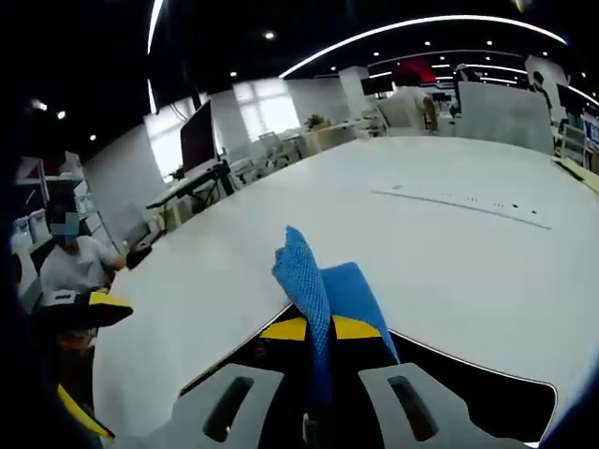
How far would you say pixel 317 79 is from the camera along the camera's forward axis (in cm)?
450.9

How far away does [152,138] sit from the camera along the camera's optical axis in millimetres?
2707

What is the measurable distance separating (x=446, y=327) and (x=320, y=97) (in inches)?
236.53

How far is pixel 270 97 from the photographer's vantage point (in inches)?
158.41

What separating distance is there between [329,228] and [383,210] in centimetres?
7.7

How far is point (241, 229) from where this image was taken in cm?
32.7

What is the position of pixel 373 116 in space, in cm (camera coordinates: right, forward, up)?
(125.5, 331.5, 225.5)

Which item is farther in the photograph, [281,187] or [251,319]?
[281,187]

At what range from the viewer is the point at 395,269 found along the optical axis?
15.9 cm

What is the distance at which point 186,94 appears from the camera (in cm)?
281.2

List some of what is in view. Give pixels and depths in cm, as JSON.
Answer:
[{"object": "blue cloth", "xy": [314, 281], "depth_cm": 11.4}]

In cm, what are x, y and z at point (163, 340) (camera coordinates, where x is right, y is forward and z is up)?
(-16.0, 14.5, -12.0)

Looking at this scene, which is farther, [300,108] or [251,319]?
[300,108]

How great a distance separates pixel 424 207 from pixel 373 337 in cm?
20.7

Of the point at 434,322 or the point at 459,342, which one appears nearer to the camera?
the point at 459,342

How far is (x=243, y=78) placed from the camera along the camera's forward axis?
3.49m

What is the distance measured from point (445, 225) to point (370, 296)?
0.14 meters

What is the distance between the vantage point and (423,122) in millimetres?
1310
